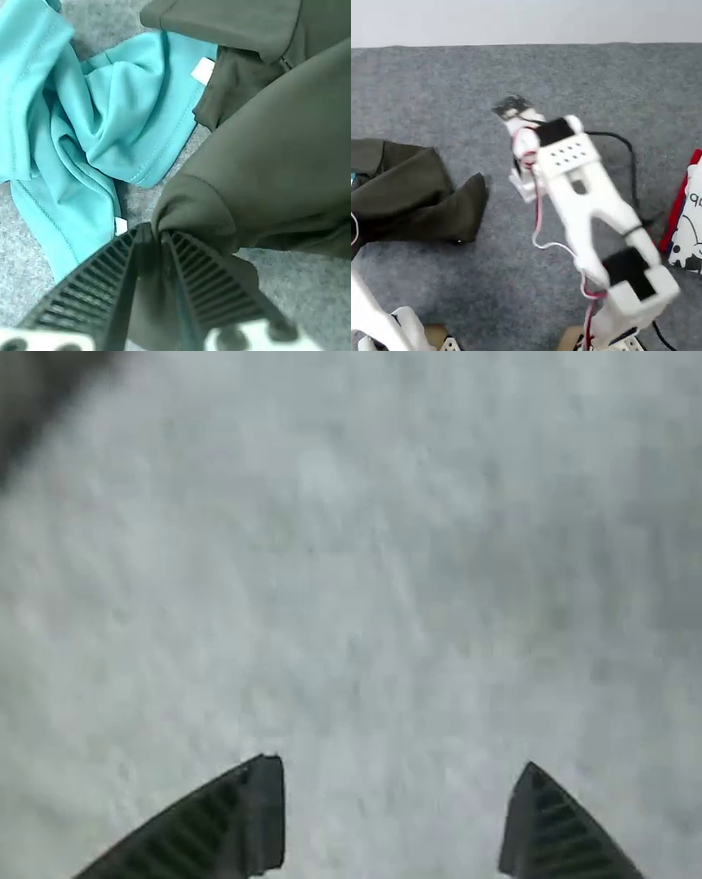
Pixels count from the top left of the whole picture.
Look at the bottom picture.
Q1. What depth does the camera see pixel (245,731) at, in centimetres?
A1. 19.8

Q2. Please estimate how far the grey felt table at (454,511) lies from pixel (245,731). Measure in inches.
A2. 3.1

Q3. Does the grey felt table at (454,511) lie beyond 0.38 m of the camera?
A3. no

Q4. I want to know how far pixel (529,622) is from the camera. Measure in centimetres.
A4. 19.1

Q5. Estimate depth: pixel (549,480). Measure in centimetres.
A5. 18.1

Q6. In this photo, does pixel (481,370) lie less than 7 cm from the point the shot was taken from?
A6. no

